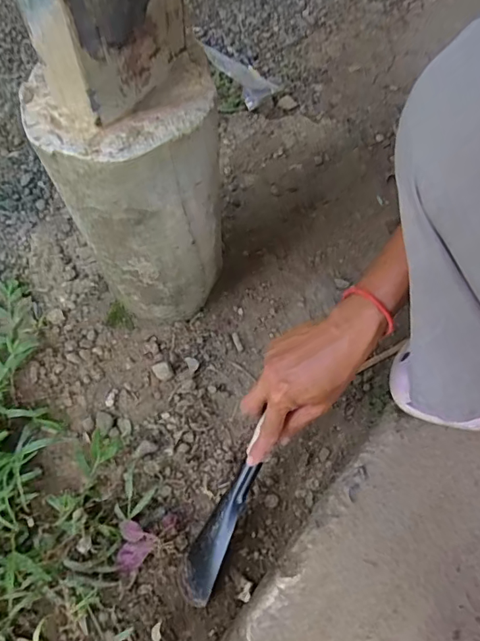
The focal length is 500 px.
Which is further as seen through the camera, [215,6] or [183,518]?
[215,6]

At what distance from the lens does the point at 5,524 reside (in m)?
0.543

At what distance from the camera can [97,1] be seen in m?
0.286

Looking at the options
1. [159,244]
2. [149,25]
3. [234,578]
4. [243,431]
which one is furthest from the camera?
[243,431]

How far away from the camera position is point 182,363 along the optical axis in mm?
621

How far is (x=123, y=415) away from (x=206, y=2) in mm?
782

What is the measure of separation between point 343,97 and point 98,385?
596 millimetres

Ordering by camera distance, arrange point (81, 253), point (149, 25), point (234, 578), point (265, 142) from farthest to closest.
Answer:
1. point (265, 142)
2. point (81, 253)
3. point (234, 578)
4. point (149, 25)

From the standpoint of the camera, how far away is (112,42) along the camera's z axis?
1.029 ft

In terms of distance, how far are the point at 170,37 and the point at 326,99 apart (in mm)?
521

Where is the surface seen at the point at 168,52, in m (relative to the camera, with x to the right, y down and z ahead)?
(-0.053, -0.200, 0.369)

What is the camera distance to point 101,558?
54.0 centimetres

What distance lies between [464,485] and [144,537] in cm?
33.9

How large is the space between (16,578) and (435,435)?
18.17 inches

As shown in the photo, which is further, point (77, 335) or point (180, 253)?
point (77, 335)

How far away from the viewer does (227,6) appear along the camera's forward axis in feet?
3.066

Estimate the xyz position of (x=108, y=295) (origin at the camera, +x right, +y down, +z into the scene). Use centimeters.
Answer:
(-17.1, -3.3, 65.2)

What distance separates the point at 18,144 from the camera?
0.765 meters

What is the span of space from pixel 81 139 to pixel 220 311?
12.98 inches

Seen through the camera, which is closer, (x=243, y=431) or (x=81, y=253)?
(x=243, y=431)

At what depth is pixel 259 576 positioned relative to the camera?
53.2 cm

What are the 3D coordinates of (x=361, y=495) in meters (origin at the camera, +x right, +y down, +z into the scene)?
(0.123, 0.177, 0.507)

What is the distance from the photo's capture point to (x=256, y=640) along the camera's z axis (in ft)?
1.499
